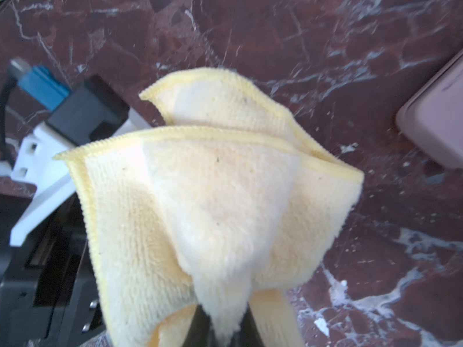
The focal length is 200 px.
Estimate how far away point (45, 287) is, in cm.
10.4
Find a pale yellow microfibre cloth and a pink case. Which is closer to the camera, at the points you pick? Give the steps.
Pale yellow microfibre cloth: pixel (217, 207), depth: about 7.2 cm
Pink case: pixel (452, 117), depth: about 15.4 cm
Depths: 7.2 < 15.4
Closer: pale yellow microfibre cloth
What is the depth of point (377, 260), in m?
0.182
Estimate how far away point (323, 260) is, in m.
0.190
